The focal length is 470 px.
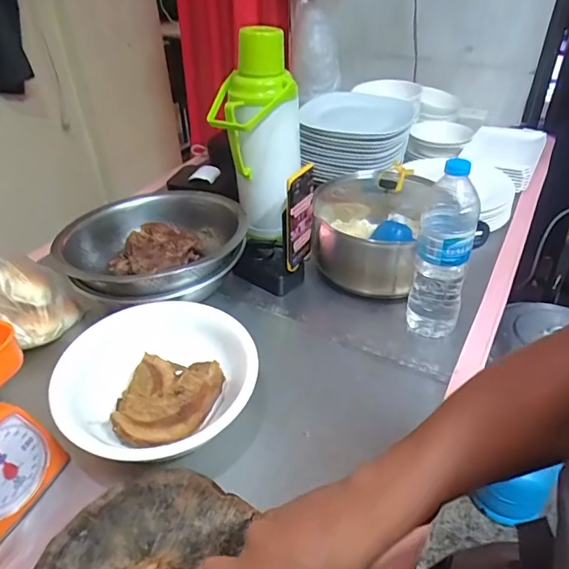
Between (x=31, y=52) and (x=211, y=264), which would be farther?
(x=31, y=52)

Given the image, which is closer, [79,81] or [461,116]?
[461,116]

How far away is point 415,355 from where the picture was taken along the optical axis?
2.304ft

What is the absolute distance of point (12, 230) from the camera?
183.9cm

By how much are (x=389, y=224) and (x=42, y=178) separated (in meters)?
1.62

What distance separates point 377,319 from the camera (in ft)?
2.54

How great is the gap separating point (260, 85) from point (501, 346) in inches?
30.21

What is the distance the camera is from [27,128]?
1.81 metres

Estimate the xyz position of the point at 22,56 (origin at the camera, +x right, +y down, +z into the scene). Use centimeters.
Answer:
(-92.8, -80.6, 167.6)

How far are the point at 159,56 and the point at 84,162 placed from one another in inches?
25.77

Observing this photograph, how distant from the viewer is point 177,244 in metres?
0.85

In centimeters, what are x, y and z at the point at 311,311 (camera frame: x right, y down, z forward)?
(4.4, 4.4, 78.7)

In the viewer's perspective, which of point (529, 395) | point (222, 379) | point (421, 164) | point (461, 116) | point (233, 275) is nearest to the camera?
point (529, 395)

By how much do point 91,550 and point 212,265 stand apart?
39.8cm

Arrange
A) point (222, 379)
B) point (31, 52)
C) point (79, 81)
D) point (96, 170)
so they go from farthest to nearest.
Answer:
point (96, 170) → point (79, 81) → point (31, 52) → point (222, 379)

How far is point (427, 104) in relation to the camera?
1.21 meters

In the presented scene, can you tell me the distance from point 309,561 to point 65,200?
200.2 cm

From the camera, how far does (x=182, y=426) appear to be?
1.885ft

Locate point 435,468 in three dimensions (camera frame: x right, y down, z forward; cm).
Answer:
(11.0, 13.4, 34.4)

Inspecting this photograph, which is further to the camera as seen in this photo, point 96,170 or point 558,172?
point 96,170

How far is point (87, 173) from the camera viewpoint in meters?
2.08

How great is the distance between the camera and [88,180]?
2087mm

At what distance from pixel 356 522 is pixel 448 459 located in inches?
3.16
